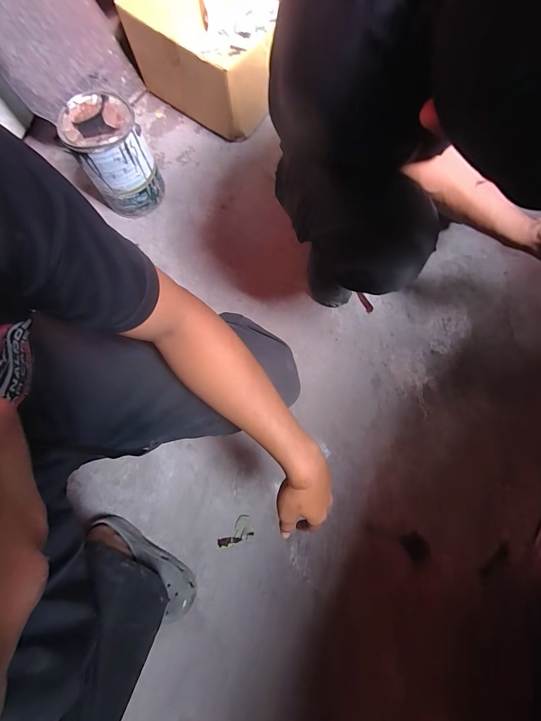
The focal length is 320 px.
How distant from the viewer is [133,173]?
713 mm

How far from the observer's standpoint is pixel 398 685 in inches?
23.37

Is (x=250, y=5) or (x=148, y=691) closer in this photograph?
(x=148, y=691)

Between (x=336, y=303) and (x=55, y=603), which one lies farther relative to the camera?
(x=336, y=303)

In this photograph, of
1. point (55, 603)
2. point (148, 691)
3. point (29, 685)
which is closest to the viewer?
point (29, 685)

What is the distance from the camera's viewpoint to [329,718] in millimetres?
593

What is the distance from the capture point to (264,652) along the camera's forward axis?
646 mm

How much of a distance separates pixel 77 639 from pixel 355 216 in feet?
1.860

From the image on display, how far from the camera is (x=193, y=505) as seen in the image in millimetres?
702

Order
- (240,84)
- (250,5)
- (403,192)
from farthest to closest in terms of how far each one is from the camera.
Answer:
(250,5), (240,84), (403,192)

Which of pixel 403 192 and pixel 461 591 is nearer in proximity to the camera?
pixel 403 192

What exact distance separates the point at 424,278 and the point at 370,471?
19.07 inches

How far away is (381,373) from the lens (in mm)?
756

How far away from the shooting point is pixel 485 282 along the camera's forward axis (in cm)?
78.3

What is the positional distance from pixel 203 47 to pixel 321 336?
91.4 centimetres

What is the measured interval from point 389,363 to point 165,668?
2.571 feet

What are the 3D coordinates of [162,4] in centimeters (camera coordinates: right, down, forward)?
(-27.5, -90.9, 82.3)

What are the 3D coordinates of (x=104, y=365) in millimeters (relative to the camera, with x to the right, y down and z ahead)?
(-211, 6, 408)

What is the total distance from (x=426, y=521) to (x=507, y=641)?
0.215 metres

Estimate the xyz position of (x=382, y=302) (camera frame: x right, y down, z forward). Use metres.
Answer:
(0.275, -0.144, 0.793)

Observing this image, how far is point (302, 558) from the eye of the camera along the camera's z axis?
0.675 metres

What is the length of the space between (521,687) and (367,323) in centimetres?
70.9

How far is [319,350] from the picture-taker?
0.770 m
